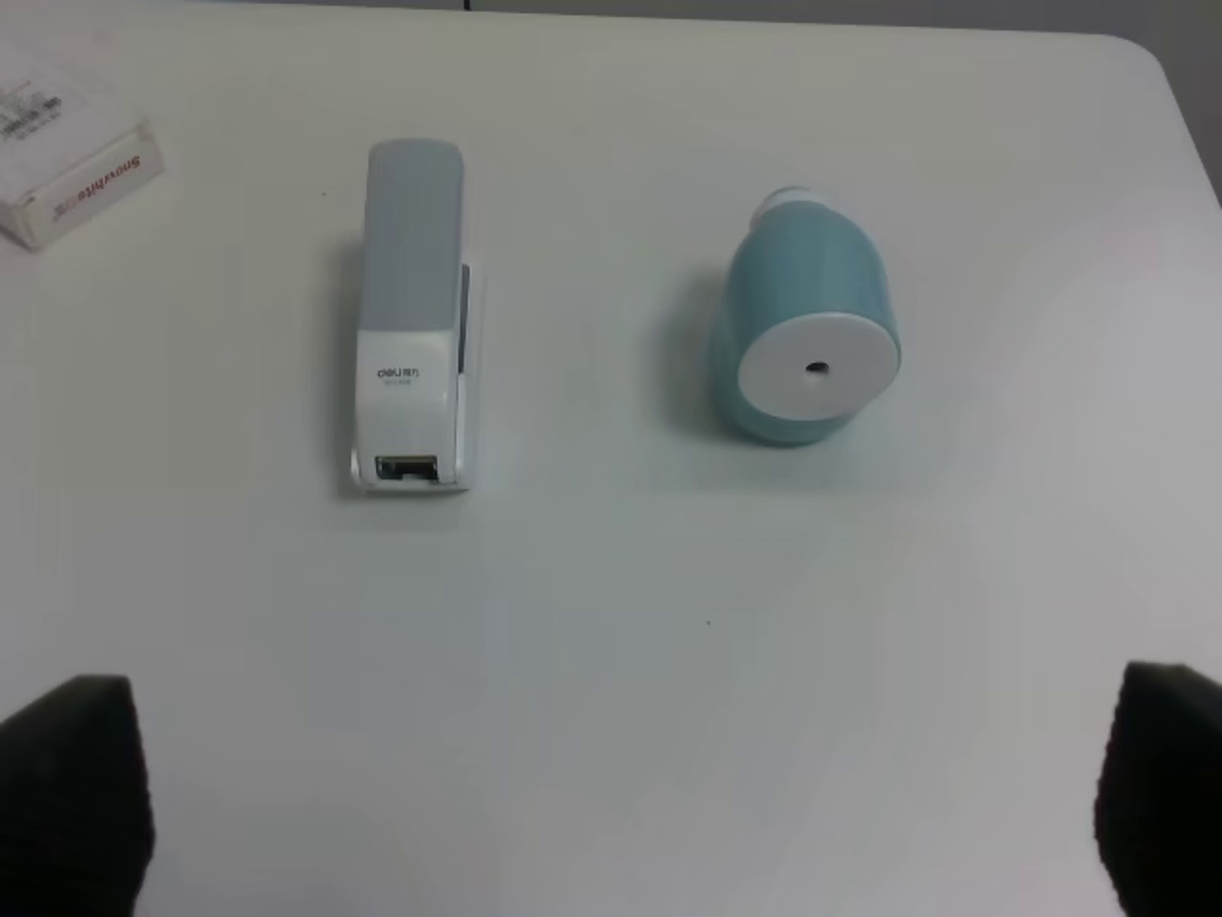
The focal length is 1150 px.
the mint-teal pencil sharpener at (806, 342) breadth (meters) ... 0.071
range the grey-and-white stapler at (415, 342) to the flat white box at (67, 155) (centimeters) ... 22.1
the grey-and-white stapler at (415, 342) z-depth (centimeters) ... 42.7
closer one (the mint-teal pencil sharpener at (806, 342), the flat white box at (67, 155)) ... mint-teal pencil sharpener
